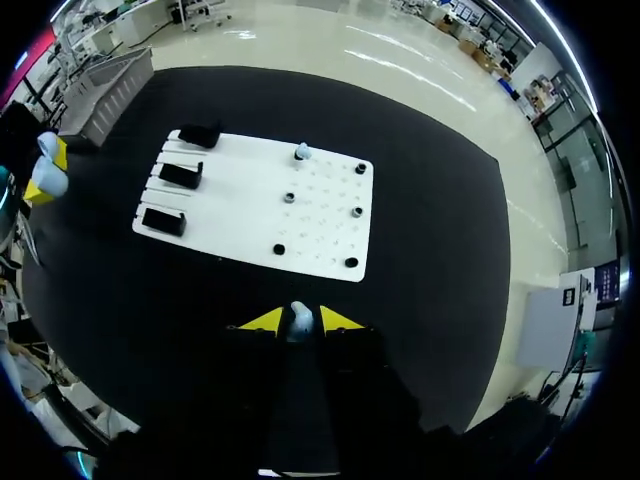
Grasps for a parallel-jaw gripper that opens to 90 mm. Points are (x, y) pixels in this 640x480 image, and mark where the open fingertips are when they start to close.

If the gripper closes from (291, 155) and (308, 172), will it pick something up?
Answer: Yes

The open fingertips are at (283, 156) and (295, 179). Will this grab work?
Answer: No

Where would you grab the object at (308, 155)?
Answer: [[294, 151], [309, 174]]

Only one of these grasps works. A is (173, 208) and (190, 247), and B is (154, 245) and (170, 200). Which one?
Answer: B

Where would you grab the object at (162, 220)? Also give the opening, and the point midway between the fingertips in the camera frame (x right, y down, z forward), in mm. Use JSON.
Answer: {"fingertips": [[163, 242], [172, 207]], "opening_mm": 42, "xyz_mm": [-164, -10, 208]}

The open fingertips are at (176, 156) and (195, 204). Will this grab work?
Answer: Yes

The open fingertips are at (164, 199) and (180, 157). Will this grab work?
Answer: Yes

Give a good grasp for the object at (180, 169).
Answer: [[180, 195], [191, 165]]

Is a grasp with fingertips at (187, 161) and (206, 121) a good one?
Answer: Yes

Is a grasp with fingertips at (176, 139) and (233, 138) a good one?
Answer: Yes

